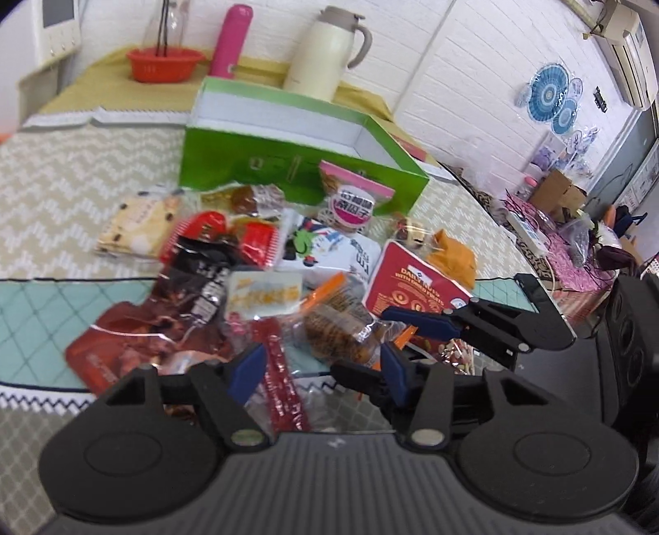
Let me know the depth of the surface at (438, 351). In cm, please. 24.4 centimetres
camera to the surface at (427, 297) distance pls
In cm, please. 27.5 centimetres
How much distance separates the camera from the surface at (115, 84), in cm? 39.4 centimetres
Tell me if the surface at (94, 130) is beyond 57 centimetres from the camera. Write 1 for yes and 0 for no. 0
